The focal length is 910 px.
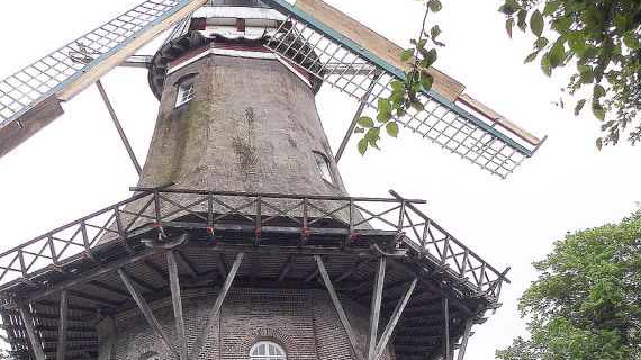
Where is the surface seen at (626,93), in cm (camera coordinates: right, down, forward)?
(278, -78, 864)

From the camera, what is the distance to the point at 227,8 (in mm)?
20277

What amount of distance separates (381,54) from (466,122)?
2382 millimetres

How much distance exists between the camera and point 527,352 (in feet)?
94.5

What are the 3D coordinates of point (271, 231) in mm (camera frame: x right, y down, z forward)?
(-794, 827, 14750)

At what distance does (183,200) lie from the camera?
15984mm

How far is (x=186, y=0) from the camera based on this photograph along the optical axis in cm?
2020

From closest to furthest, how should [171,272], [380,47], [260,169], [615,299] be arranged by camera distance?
[171,272]
[260,169]
[380,47]
[615,299]

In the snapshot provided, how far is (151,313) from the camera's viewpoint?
14.3 meters

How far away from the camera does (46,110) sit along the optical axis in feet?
59.2

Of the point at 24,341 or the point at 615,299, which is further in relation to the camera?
the point at 615,299

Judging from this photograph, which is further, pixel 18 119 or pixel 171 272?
pixel 18 119

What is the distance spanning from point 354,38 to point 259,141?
4.28 meters

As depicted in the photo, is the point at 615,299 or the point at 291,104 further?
the point at 615,299

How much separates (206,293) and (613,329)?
15.9 m

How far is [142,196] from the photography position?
46.8ft

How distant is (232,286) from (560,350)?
14.2 m

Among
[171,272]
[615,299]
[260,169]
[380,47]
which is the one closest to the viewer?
[171,272]

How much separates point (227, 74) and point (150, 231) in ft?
17.7

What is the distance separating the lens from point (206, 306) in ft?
51.2

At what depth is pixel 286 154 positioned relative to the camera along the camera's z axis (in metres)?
17.6

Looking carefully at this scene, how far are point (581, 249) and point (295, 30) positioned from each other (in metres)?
13.7

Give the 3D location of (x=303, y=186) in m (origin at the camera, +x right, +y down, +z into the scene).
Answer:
(-0.33, 0.12, 17.04)
